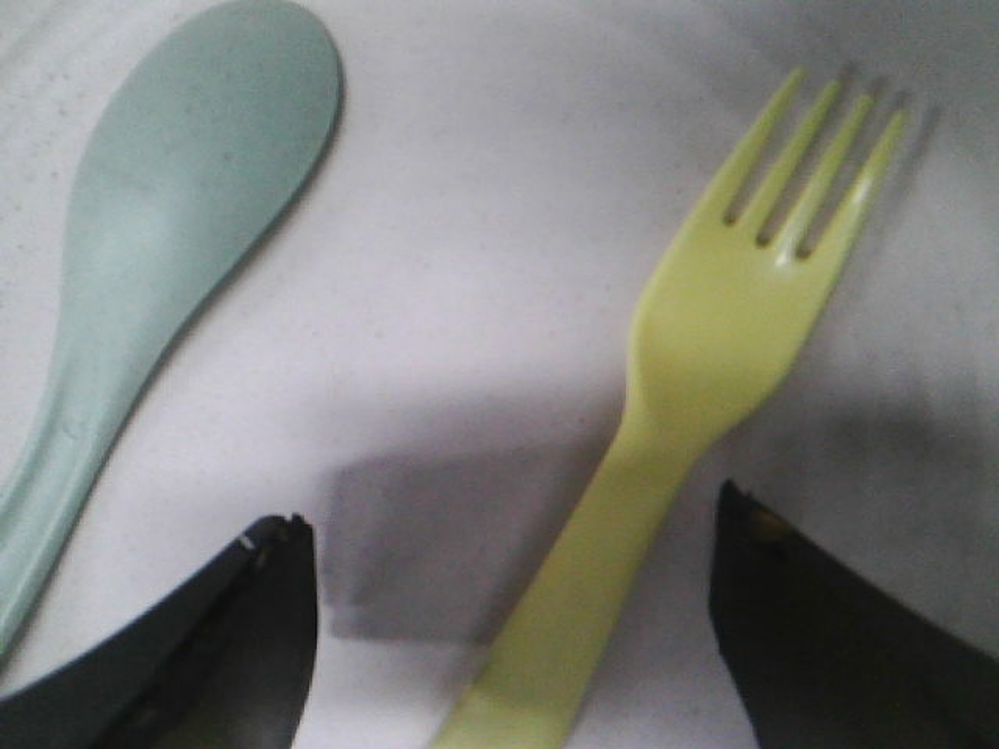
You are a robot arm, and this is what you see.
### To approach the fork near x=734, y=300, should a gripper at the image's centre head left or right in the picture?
Right

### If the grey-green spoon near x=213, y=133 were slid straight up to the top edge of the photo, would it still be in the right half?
No

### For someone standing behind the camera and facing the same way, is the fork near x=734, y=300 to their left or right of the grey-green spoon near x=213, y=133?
Right

